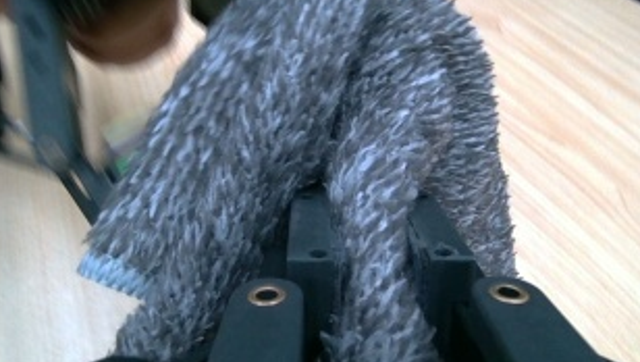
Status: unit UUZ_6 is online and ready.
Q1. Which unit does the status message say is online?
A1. The unit that is online is UUZ_6.

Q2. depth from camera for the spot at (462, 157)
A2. approximately 0.11 meters

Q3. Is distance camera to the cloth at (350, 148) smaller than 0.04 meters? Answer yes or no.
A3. no

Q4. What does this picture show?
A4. It shows a black gripper holding a shaggy grey cloth over a light wooden surface.

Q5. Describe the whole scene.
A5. A fluffy grey cloth with a light blue edge is bunched between two black gripper jaws. Below it is a pale wood-grain surface. On the left, a dark frame-like object and a rounded brownish shape are out of focus.

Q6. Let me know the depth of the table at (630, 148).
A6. approximately 0.30 meters

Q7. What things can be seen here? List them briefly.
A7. Fluffy cloth, black gripper jaws, wooden surface, blurry dark frame

